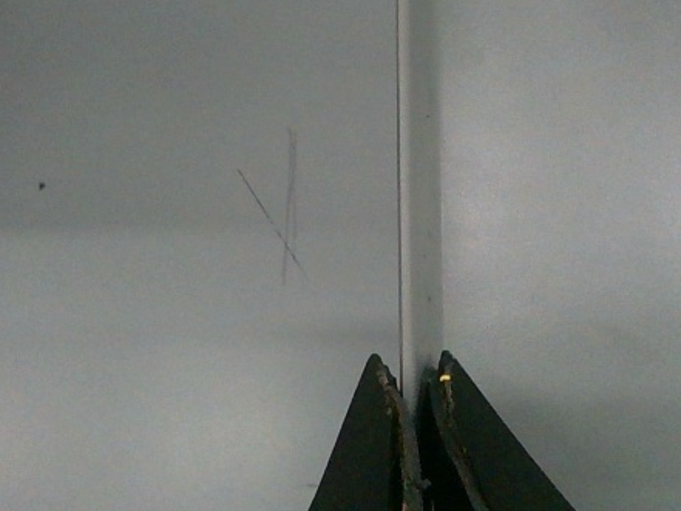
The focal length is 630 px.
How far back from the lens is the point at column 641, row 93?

I'd estimate 115 mm.

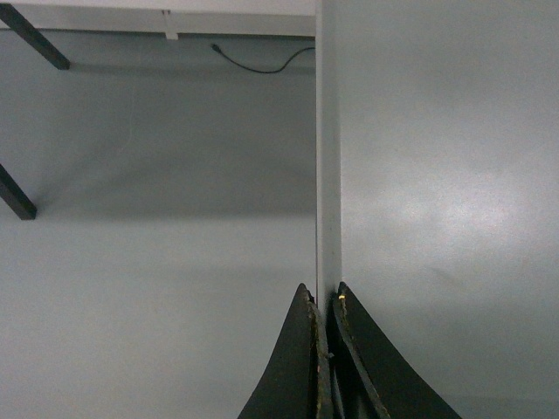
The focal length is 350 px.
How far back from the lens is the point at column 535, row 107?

I'd estimate 124 mm.

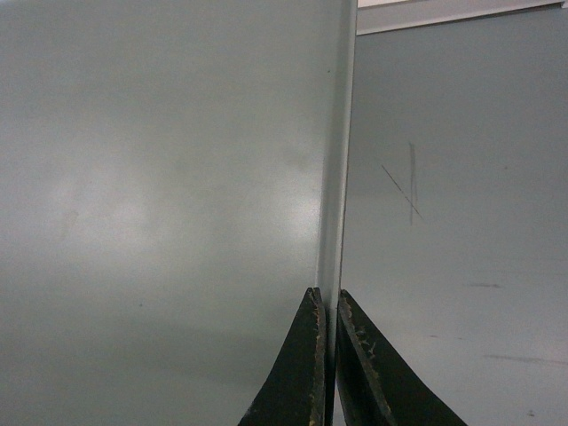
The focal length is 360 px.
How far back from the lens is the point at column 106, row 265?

I'd estimate 126 mm.

